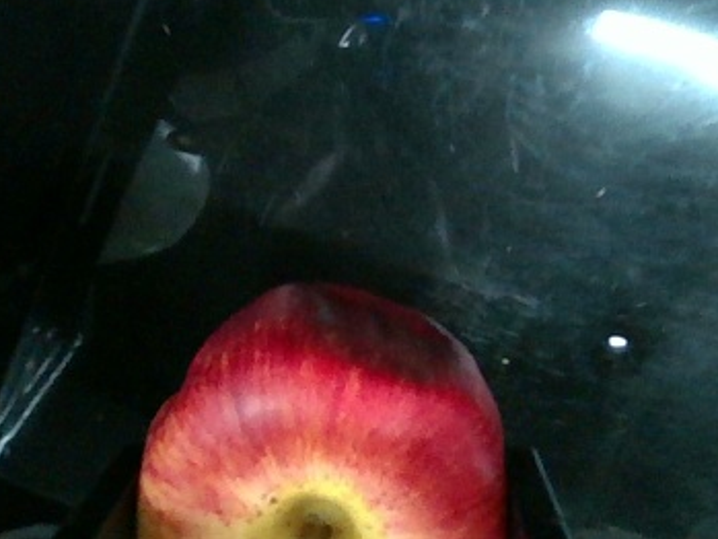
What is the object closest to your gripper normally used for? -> Eating
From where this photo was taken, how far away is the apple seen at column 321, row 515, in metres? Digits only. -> 0.134
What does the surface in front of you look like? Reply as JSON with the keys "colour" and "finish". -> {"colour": "black", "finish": "shiny"}
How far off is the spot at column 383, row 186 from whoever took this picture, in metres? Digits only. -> 0.205
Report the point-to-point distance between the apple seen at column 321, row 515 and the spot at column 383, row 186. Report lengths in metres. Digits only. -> 0.095
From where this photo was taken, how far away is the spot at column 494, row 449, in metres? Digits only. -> 0.141
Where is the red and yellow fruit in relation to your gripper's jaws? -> The fruit is between your gripper's jaws, at the bottom of the view.
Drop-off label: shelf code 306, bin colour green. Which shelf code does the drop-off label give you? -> Shelf code 306
